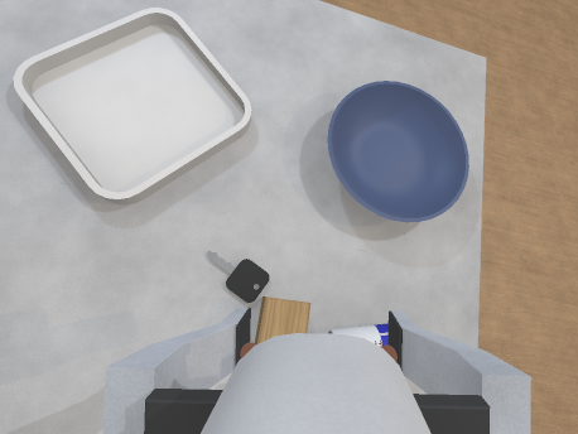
(1) Find: distance between gripper tips and the key @ (242,278). In centimeters, please.
Solution: 10.6 cm
(2) need the TCP aimed at the bowl @ (398,152), camera frame up or down?
Solution: up
(3) How far should I advance the hand so its fingertips are level with the block @ (282,318)? In centimeters, please.
Solution: 6.4 cm
(4) If I wanted my jaws lined up with the block @ (282,318), how far would I slide sideways? In centimeters, please.
Solution: left 2.4 cm
(5) What is the two-direction offset between the gripper axis and the tray @ (134,104)? In centimeters, please.
Solution: left 14.0 cm / up 12.9 cm
(6) How far does the TCP still need to travel forward to reach the level of pixel (414,135)? In centimeters, please.
Solution: 15.4 cm
(7) Should the TCP slide left or right to align with the bowl @ (398,152)?
Solution: right
(8) In the wrist-mounted camera's picture, how far above or below the tool's aim does pixel (270,144) appear? In centimeters, please.
Solution: up 10.2 cm
